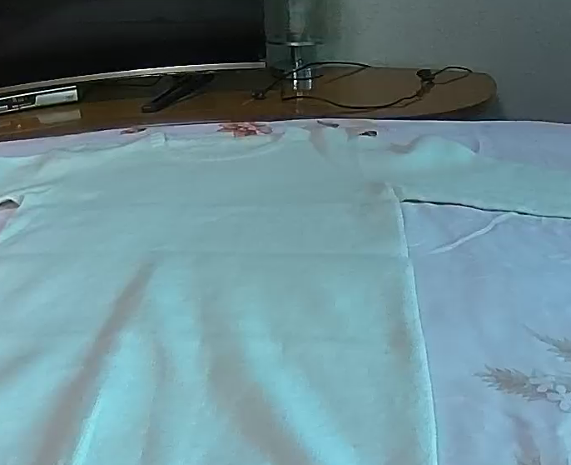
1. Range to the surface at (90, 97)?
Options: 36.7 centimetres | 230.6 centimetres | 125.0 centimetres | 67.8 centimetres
125.0 centimetres
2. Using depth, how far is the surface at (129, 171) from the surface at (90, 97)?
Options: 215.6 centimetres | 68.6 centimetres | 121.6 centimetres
68.6 centimetres
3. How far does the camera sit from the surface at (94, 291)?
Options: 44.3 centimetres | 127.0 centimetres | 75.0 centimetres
44.3 centimetres
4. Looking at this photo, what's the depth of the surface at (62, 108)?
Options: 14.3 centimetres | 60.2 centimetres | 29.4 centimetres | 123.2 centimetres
123.2 centimetres
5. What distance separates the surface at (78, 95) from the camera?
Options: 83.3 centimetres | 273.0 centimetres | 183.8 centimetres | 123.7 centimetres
123.7 centimetres
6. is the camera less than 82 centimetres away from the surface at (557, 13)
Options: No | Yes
No
